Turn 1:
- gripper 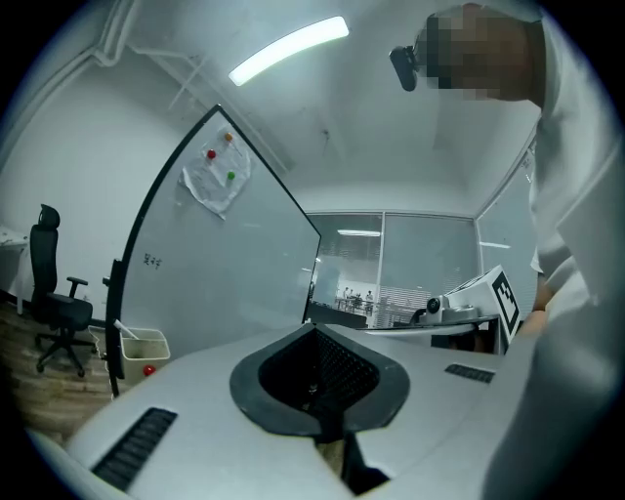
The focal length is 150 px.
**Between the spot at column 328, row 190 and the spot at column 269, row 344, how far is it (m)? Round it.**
2.5 m

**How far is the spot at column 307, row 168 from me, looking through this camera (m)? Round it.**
2.7 m

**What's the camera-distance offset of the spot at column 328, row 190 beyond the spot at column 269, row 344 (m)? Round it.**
2.3 m

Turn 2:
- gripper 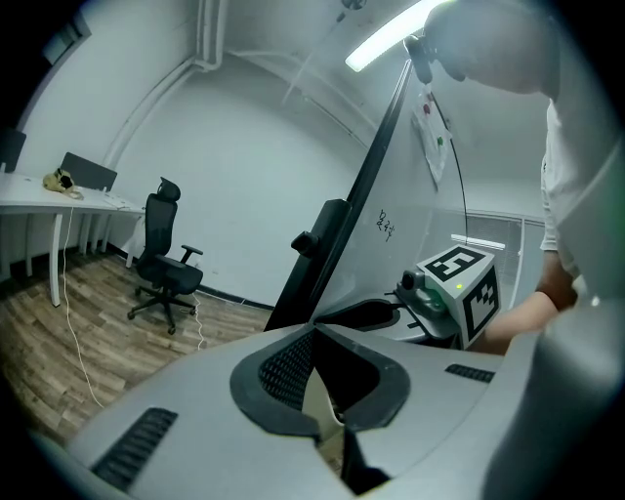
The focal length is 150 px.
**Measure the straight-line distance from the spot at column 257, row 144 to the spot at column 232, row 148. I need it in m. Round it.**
0.3 m

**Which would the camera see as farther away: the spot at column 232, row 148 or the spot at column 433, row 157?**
The spot at column 232, row 148

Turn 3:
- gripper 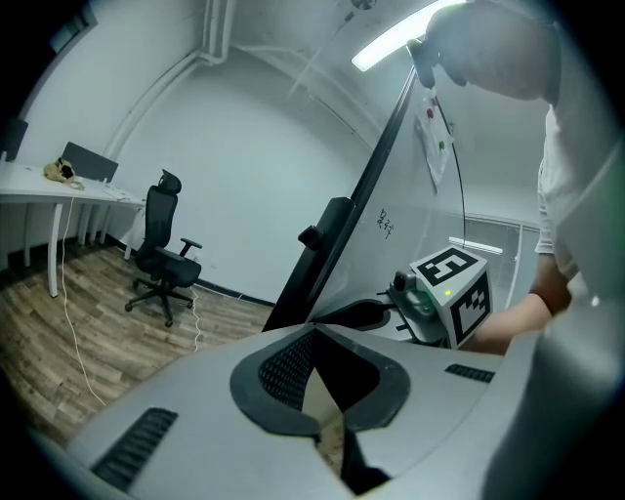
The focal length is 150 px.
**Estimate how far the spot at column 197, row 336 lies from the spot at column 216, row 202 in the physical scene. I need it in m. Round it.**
1.5 m

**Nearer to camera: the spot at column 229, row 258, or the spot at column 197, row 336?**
The spot at column 197, row 336

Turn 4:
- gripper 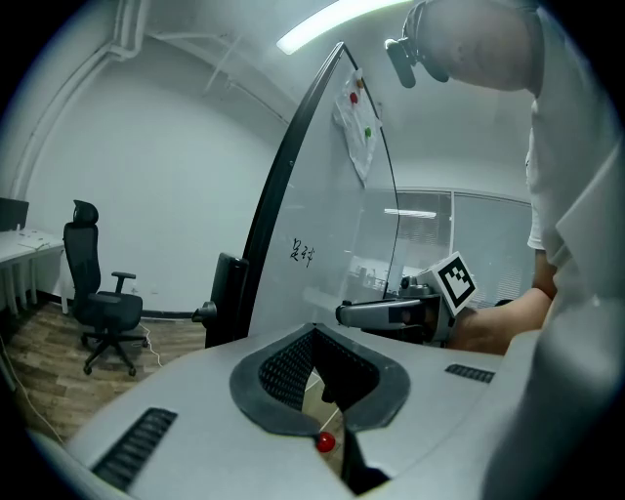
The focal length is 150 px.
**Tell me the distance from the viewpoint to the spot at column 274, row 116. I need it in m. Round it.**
2.0 m

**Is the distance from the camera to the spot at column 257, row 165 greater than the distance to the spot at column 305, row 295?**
Yes

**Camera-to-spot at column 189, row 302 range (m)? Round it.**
1.6 m

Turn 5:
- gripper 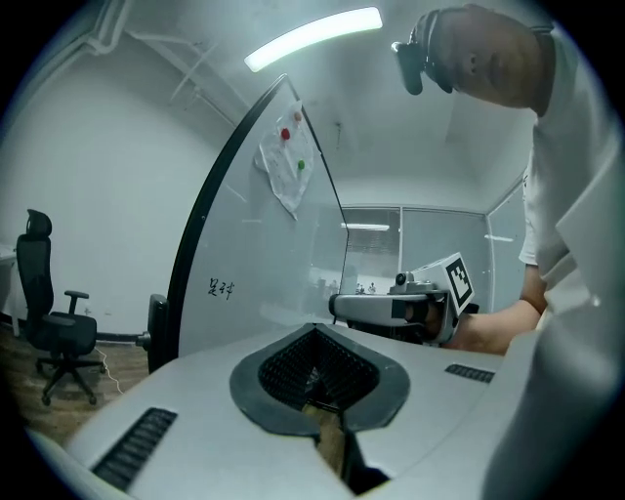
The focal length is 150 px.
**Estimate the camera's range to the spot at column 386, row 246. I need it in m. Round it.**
1.8 m

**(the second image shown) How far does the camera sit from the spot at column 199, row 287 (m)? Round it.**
1.8 m

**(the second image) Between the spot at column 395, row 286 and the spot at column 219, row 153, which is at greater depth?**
The spot at column 219, row 153

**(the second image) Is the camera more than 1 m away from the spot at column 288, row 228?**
Yes

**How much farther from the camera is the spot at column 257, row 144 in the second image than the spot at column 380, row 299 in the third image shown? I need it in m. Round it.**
1.5 m

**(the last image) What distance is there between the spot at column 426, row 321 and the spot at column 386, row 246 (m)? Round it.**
1.9 m

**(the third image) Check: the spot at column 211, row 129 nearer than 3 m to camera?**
Yes

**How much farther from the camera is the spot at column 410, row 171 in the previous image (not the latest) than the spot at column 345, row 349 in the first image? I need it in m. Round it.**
1.6 m

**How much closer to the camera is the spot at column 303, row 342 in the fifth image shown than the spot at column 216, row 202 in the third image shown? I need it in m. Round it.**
1.6 m

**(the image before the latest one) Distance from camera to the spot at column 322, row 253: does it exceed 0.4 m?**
No

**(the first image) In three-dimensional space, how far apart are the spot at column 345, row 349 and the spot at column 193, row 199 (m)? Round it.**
0.5 m

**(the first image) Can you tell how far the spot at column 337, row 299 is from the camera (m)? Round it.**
1.8 m

